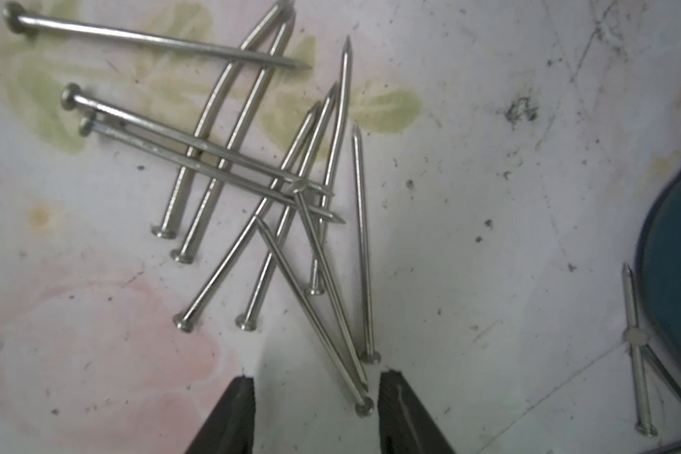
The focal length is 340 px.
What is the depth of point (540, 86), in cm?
12.3
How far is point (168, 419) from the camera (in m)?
0.108
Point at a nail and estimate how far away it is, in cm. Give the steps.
Position in the image: (364, 403)
Edges: (264, 222), (368, 414)
Size in the image = sqrt((368 - 264)^2 + (414 - 222)^2) = 218 px
Physical size: about 7.5 cm
Distance from the camera = focal length * physical size / size in the image = 340 * 7.5 / 218 = 11.7 cm
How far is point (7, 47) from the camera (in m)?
0.088
